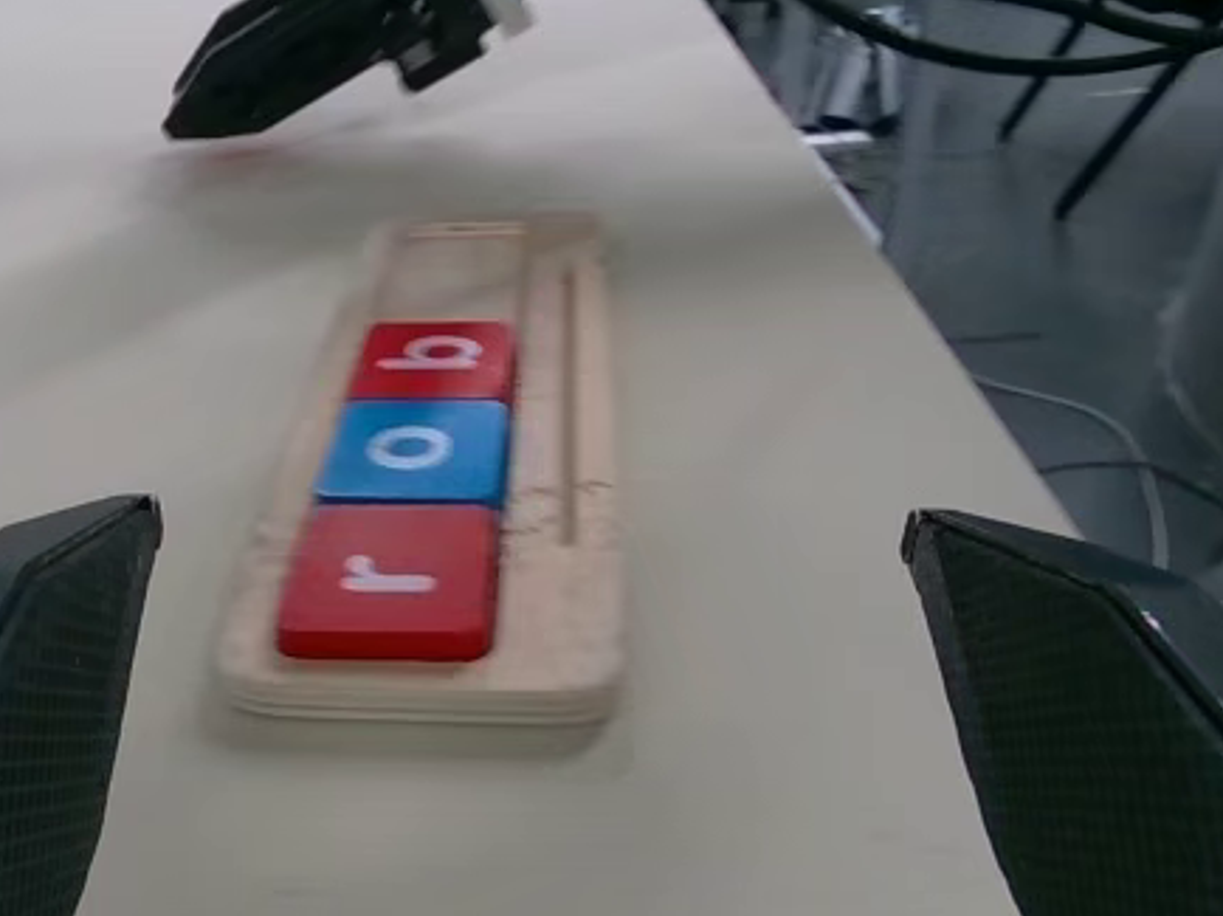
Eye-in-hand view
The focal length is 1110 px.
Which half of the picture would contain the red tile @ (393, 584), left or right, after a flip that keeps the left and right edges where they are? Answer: left
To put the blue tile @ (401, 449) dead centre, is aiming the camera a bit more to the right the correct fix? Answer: no
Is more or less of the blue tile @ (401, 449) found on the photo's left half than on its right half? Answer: more
